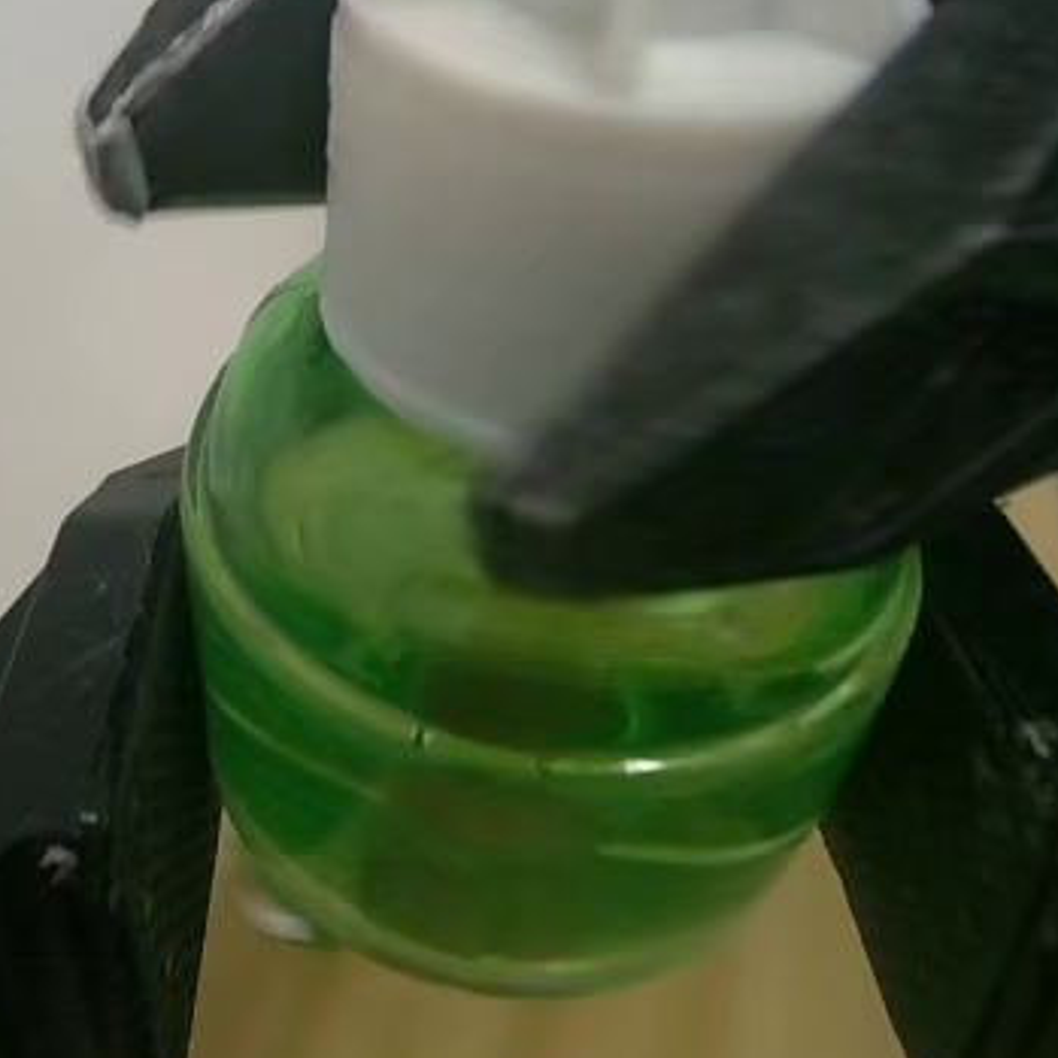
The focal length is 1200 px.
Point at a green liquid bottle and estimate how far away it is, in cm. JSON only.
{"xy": [516, 795], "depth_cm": 6.1}
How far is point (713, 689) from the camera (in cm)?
6.0
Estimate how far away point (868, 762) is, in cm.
7.0
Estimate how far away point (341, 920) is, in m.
0.071
